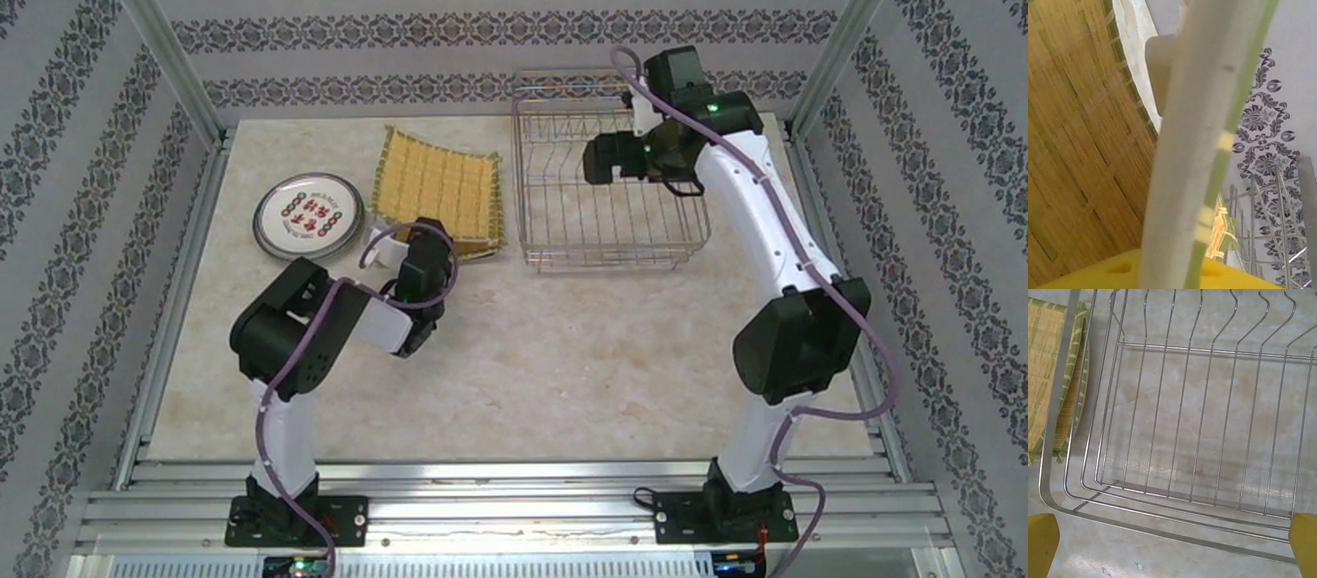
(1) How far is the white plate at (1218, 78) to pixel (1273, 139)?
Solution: 39.5 cm
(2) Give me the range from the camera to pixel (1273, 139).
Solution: 42.5 cm
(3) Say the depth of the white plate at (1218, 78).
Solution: 4.4 cm
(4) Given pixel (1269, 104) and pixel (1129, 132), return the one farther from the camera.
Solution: pixel (1269, 104)
